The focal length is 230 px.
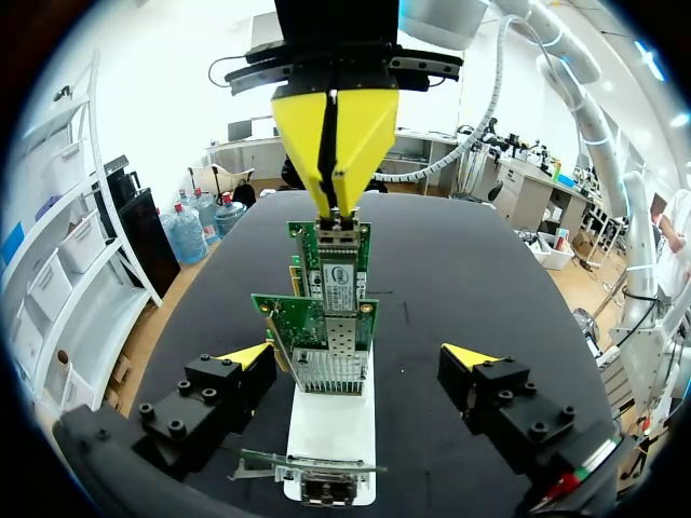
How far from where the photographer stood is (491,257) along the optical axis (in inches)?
15.64

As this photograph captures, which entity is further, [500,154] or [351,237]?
[500,154]

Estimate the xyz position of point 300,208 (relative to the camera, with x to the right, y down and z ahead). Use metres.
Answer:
(-0.132, -0.132, 0.521)

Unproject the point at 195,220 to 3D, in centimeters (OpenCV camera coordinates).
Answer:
(-121.1, -32.7, 138.8)

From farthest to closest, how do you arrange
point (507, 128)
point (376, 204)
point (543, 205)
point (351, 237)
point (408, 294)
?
point (507, 128) > point (543, 205) > point (376, 204) > point (408, 294) > point (351, 237)

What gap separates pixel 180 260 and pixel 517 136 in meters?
3.075

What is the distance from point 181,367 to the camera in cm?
19.9

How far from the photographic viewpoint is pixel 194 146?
1780 mm

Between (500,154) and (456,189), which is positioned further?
(456,189)

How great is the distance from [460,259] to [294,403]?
35.2cm

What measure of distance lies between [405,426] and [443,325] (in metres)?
0.143

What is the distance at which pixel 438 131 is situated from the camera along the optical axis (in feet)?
7.828

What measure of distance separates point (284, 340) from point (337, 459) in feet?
0.421

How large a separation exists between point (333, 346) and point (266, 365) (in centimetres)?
4.7

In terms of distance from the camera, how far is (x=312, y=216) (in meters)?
0.489

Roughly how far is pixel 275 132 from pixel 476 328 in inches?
101.18

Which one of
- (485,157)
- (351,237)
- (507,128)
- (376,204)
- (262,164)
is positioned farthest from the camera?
(262,164)

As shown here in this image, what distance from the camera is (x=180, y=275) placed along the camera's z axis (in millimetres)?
1377

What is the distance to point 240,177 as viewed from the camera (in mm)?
1782

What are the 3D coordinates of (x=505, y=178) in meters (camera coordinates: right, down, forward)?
(1.299, -0.741, 1.561)

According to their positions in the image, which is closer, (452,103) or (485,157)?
(485,157)

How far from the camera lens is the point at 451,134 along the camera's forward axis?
7.817 feet

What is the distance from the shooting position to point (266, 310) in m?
0.114
